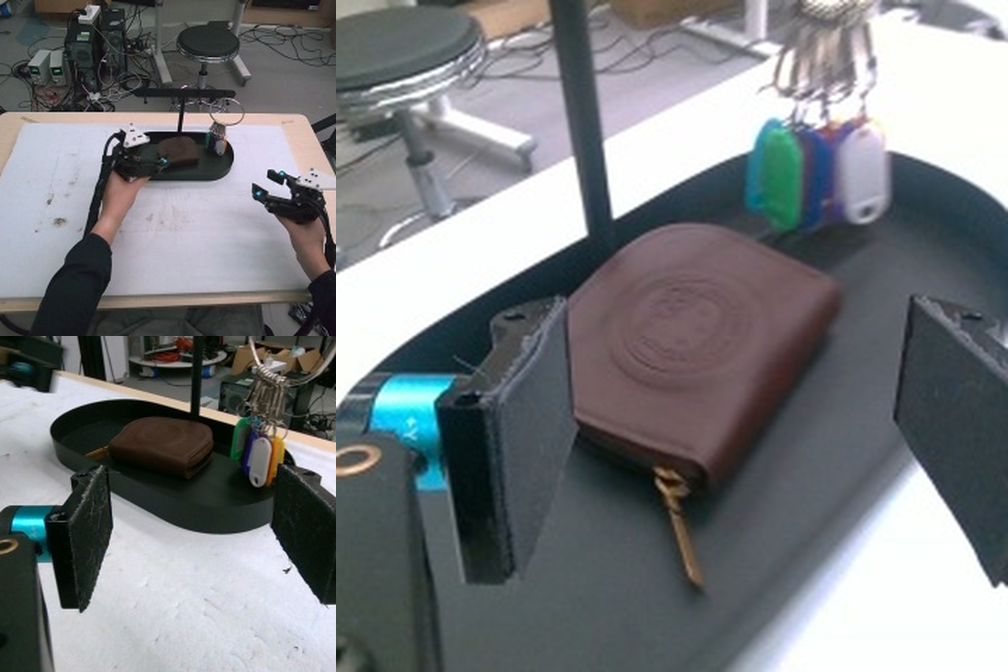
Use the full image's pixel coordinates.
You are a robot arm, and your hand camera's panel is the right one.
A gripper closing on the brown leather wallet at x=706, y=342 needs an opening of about 8.8 centimetres.
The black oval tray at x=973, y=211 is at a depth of 27.2 centimetres.
